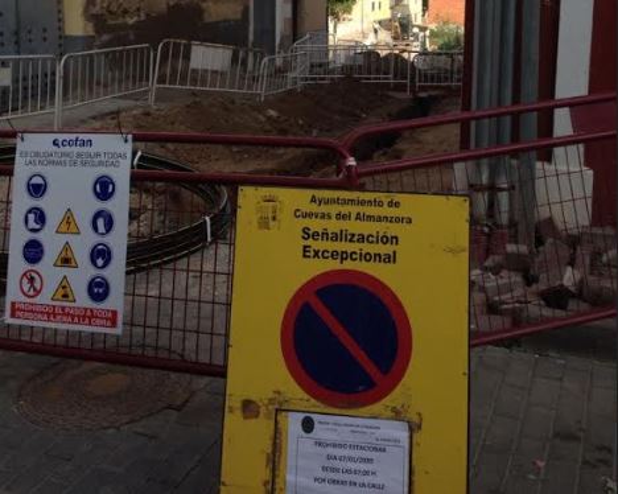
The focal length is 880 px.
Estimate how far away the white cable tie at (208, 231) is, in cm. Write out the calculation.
Opposite edges: (207, 215), (209, 244)
Real span ≈ 14.0 cm
Span in pixels = √((209 - 207)² + (244 - 215)²) = 29 px
Depth = focal length × real span / span in pixels = 880 × 14.0 / 29 = 424.8 cm
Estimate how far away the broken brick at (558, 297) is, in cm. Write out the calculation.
Opposite edges: (539, 294), (573, 294)
Real span ≈ 19.4 cm
Span in pixels = 573 - 539 = 34 px
Depth = focal length × real span / span in pixels = 880 × 19.4 / 34 = 502.1 cm
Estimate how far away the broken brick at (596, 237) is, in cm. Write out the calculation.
Opposite edges: (580, 239), (616, 239)
Real span ≈ 21.9 cm
Span in pixels = 616 - 580 = 36 px
Depth = focal length × real span / span in pixels = 880 × 21.9 / 36 = 535.3 cm
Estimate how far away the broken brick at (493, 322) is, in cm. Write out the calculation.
Opposite edges: (471, 323), (512, 323)
Real span ≈ 22.3 cm
Span in pixels = 512 - 471 = 41 px
Depth = focal length × real span / span in pixels = 880 × 22.3 / 41 = 478.6 cm
